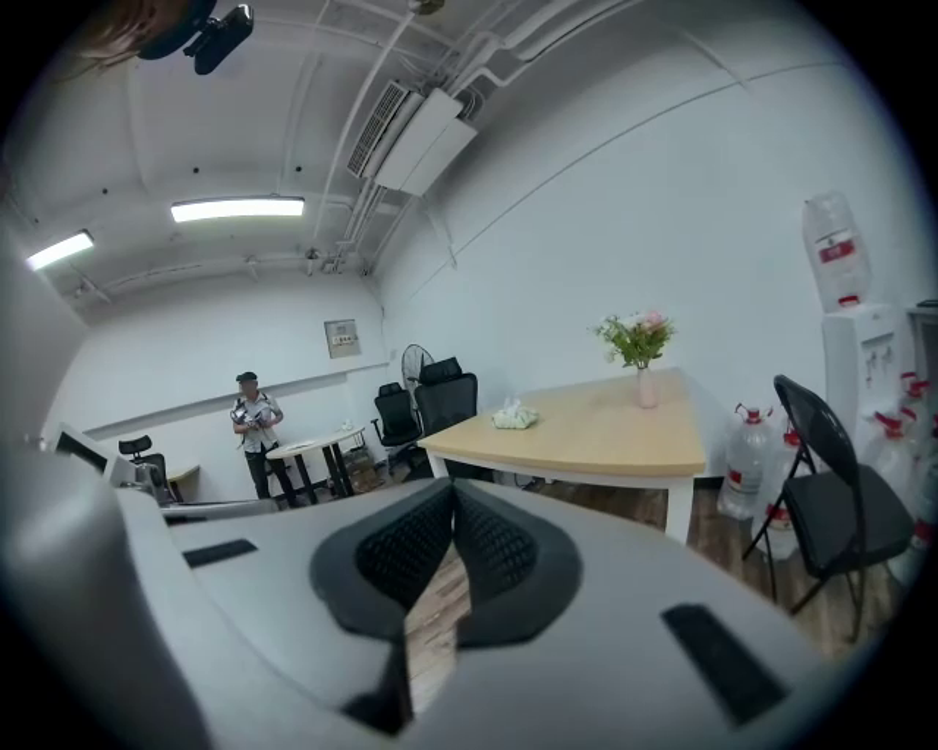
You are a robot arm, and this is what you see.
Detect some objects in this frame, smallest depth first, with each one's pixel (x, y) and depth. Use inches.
- small white table: [588, 432]; 22.5 in
- white tissue pack: [513, 415]; 31.6 in
- small white table: [329, 444]; 64.3 in
- black office chair: [446, 396]; 65.5 in
- electric fan: [414, 358]; 86.6 in
- framed wall picture: [342, 337]; 116.3 in
- black office chair: [400, 427]; 117.9 in

